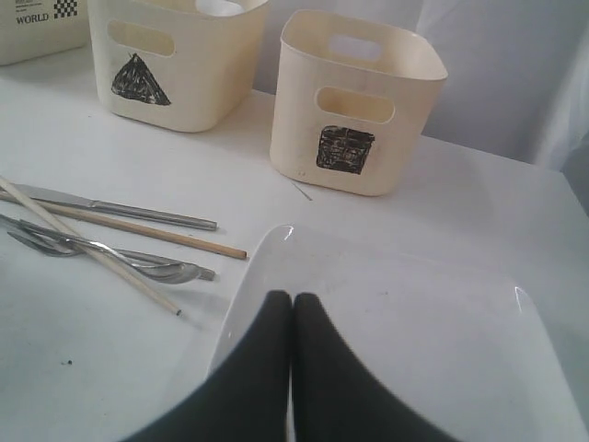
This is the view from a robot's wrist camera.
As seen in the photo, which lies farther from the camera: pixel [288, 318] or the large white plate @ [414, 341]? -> The large white plate @ [414, 341].
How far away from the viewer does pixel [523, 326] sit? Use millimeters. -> ~382mm.
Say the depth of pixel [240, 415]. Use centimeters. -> ~6.5cm.
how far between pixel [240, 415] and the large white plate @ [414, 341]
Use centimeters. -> ~31.4cm.
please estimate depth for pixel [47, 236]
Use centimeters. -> ~37.6cm.
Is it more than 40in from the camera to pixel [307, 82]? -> No.
